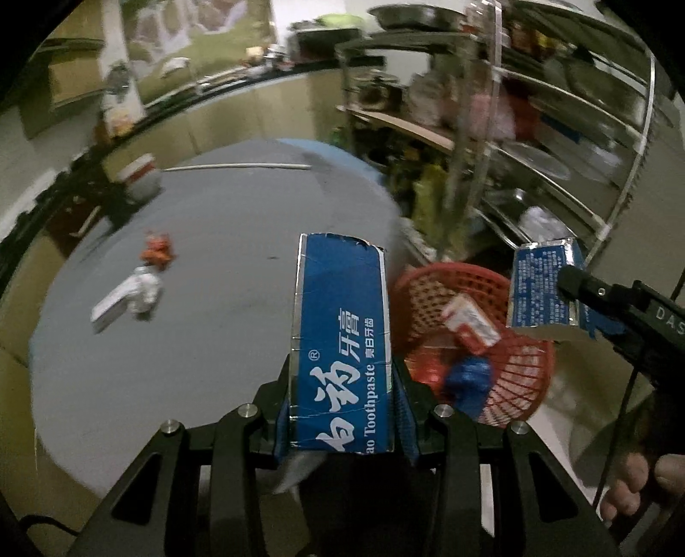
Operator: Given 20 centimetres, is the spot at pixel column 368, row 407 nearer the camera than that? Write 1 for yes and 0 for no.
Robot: 1
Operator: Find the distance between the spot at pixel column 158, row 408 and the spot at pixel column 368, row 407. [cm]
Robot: The spot at pixel column 368, row 407 lies at a distance from the spot at pixel column 158, row 408 of about 24.0 centimetres.
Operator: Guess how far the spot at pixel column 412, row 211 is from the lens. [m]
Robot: Relative to the camera, the spot at pixel column 412, row 211 sits at a depth of 0.938 metres.
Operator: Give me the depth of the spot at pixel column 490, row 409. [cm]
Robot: From where the picture was taken, the spot at pixel column 490, row 409 is about 30.1 centimetres away.
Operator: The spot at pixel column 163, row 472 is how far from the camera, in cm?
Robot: The distance from the camera to the spot at pixel column 163, row 472 is 4.5 centimetres.
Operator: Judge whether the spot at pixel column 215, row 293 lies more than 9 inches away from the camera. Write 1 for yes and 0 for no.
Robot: 1
